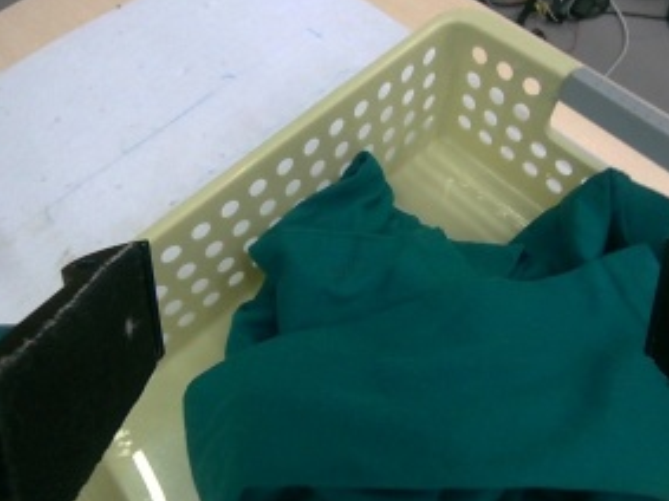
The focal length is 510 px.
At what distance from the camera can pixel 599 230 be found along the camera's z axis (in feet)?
0.709

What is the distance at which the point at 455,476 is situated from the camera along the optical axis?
0.151m

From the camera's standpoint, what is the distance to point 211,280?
0.236 metres

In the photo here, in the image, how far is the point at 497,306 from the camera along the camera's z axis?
7.59 inches

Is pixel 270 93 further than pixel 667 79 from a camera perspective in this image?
No

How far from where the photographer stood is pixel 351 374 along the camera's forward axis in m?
0.177

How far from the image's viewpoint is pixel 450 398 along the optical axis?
0.170 metres

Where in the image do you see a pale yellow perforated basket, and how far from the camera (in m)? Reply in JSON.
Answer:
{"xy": [403, 107], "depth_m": 0.253}

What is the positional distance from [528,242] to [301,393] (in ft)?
0.454

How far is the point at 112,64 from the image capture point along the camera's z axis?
0.362 meters

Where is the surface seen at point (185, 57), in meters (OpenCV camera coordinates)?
(-0.104, -0.135, 0.357)

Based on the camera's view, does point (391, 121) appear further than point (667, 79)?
No

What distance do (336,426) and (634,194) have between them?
15.6 centimetres

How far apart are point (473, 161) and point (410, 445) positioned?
0.596ft

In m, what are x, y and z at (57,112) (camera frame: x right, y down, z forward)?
(-0.187, -0.094, 0.347)

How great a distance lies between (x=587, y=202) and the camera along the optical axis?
0.720 ft

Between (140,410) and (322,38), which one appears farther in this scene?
(322,38)

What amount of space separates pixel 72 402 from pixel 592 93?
216 mm

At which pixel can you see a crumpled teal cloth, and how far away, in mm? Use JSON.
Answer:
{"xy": [462, 355], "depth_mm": 179}
